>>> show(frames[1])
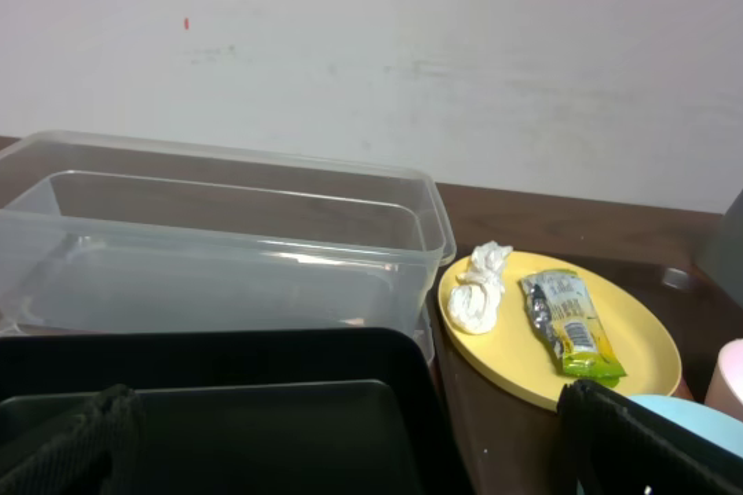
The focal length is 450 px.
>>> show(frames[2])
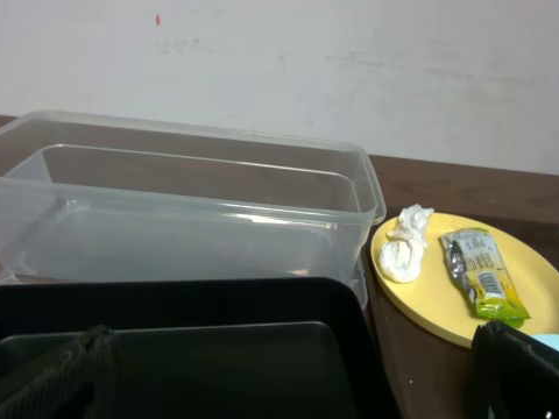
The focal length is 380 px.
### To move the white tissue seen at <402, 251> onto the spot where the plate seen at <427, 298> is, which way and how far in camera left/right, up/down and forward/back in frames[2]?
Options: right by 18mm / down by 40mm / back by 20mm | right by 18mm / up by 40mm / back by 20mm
right by 18mm / down by 40mm / back by 20mm

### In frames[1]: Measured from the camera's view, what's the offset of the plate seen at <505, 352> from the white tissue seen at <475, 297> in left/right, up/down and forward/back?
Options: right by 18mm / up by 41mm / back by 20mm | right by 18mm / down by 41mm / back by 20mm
right by 18mm / down by 41mm / back by 20mm

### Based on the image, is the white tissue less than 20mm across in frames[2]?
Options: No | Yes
No

